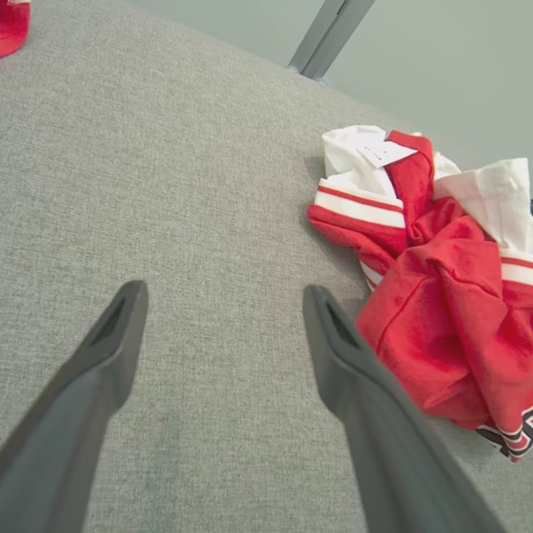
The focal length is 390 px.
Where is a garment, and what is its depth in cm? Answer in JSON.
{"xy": [463, 324], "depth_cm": 18.0}
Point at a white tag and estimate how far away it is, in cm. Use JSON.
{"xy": [382, 153], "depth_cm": 25.1}
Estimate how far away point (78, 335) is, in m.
0.17
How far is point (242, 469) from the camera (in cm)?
17.1
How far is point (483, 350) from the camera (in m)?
0.18
